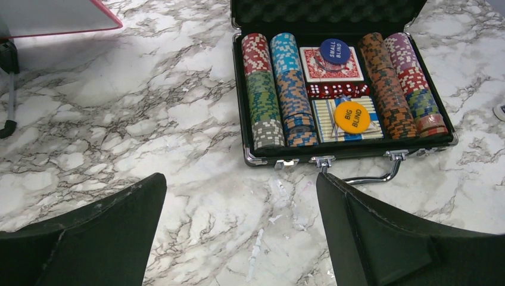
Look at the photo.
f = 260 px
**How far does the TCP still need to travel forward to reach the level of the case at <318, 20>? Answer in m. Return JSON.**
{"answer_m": 0.327}

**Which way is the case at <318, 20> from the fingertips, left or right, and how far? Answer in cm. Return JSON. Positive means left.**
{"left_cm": -10.9}

